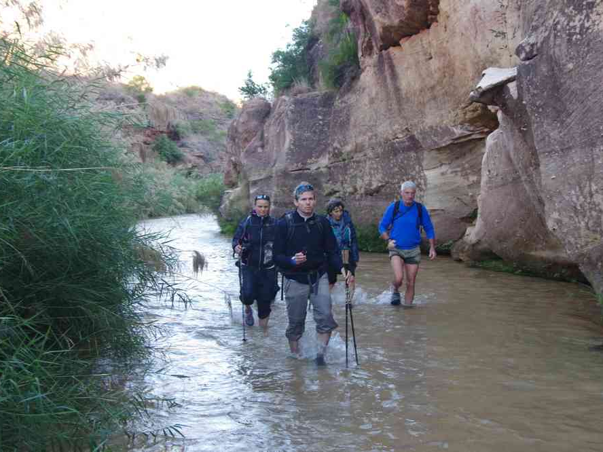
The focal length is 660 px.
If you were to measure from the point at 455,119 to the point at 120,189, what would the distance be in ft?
31.8

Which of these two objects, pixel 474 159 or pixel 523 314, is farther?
pixel 474 159

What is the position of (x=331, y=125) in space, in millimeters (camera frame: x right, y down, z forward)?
(855, -2897, 19147)

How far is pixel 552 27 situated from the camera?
738 cm

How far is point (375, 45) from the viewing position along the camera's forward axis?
16.8 metres

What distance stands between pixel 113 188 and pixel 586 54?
499 centimetres

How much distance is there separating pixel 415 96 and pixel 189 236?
41.5 feet

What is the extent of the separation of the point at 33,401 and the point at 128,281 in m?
2.70

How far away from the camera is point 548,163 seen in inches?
297

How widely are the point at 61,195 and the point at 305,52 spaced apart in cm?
2115

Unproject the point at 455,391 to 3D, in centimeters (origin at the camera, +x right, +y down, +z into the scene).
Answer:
(127, 138, 547)

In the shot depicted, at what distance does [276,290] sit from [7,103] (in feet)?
14.6

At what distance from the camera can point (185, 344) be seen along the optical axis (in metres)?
7.75

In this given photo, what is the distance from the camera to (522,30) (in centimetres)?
917

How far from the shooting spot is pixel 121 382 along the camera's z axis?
226 inches

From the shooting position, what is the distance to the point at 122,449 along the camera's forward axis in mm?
4428

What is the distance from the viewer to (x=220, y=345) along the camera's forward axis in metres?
7.78

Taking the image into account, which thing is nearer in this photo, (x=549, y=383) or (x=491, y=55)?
(x=549, y=383)

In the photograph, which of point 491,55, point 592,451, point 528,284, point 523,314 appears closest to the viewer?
point 592,451

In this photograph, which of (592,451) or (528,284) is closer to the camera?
(592,451)

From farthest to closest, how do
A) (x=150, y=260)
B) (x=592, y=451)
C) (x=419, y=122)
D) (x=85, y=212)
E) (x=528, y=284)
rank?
(x=419, y=122)
(x=528, y=284)
(x=150, y=260)
(x=85, y=212)
(x=592, y=451)

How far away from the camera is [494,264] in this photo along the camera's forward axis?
12.2 metres

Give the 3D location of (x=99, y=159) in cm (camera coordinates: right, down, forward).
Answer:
(-179, -59, 589)
